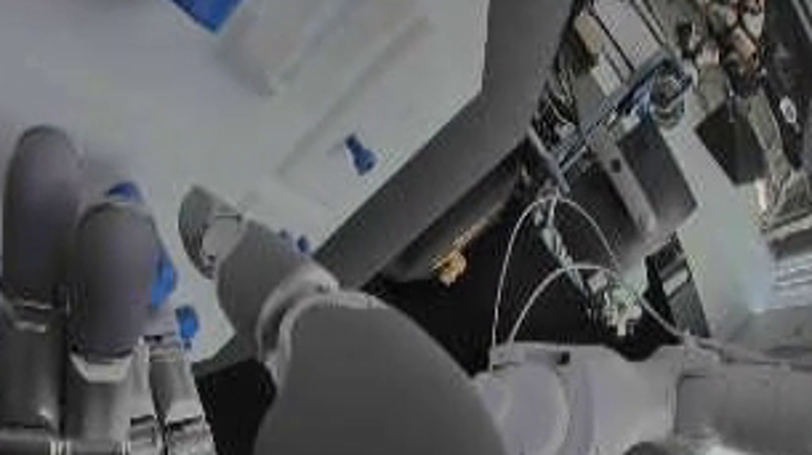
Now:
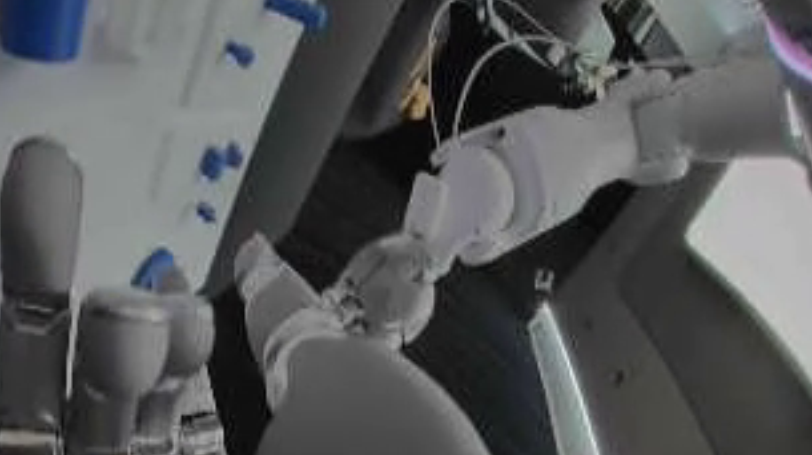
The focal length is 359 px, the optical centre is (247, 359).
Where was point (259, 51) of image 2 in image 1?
[375, 163]
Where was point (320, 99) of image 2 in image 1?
[385, 234]
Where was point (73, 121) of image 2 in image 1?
[164, 117]
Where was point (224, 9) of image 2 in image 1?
[364, 98]
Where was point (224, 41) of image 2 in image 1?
[349, 133]
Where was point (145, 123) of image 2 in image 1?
[236, 171]
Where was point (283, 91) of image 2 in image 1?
[363, 211]
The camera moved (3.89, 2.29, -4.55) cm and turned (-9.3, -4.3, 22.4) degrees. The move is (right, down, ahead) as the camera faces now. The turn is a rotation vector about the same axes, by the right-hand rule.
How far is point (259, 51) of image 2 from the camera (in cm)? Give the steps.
Same point in image 1: (375, 163)
Lens distortion: too large to triangulate
Estimated depth: about 26.8 cm
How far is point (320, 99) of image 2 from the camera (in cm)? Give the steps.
Same point in image 1: (385, 234)
Lens distortion: too large to triangulate
Estimated depth: about 49.3 cm
